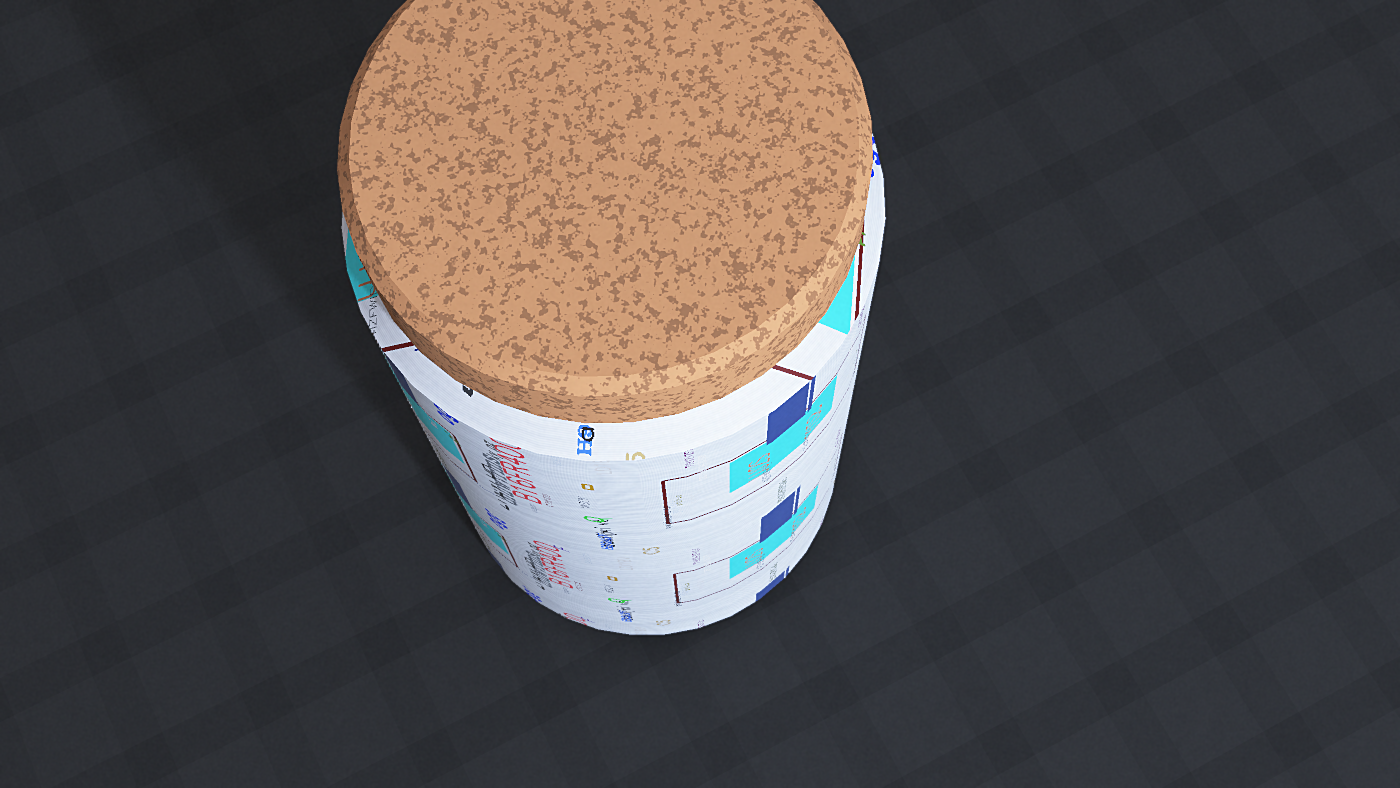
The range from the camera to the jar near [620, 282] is 22.7 centimeters.
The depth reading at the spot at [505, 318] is 22.5 centimeters.
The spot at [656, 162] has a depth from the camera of 23.2 centimeters.
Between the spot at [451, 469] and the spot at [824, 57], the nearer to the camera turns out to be the spot at [824, 57].
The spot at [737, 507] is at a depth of 27.8 centimeters.
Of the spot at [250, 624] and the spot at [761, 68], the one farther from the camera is the spot at [250, 624].
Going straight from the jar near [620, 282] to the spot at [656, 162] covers 1.8 centimeters.
